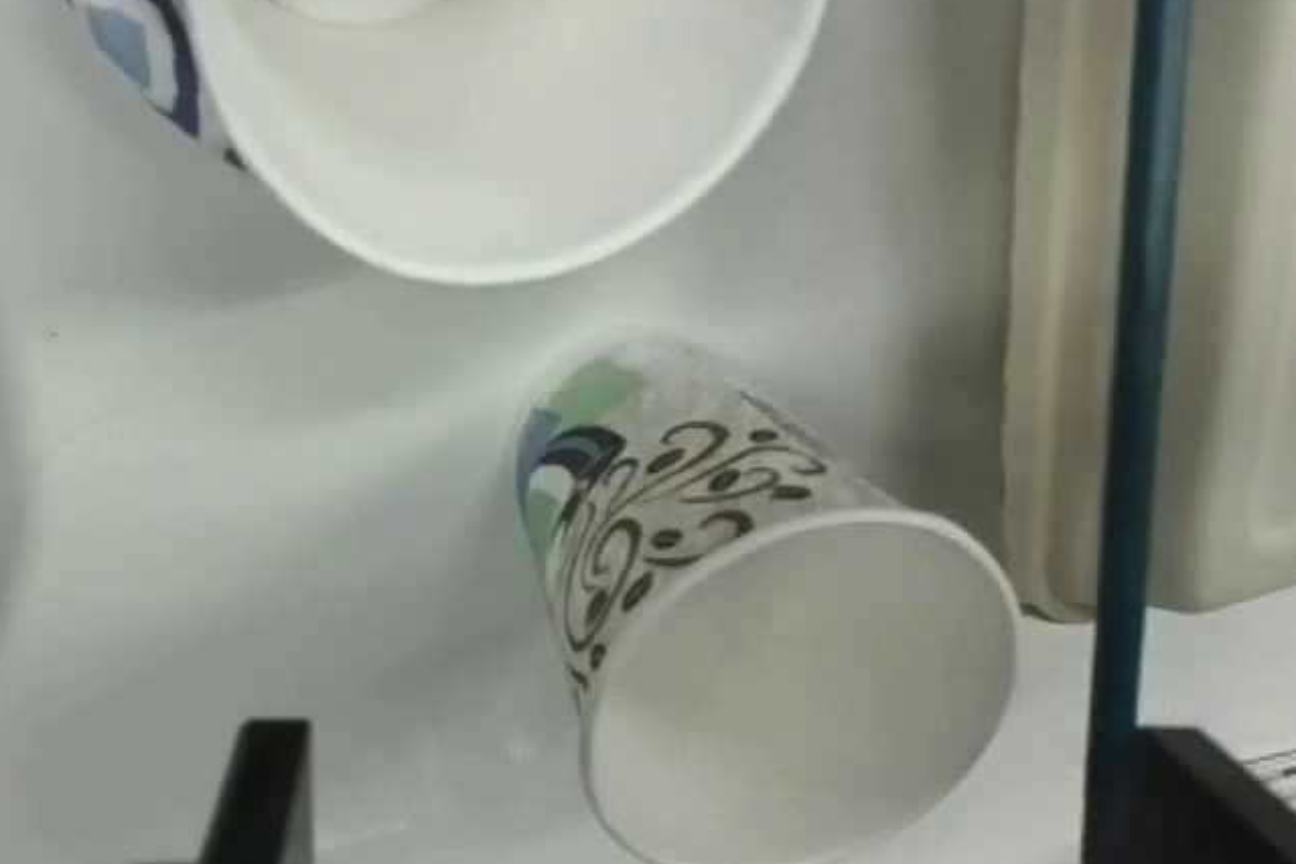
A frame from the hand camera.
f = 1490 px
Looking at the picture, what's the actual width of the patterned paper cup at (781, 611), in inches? 3.1 inches
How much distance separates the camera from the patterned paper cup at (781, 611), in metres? 0.271 metres
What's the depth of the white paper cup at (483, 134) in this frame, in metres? 0.239 metres
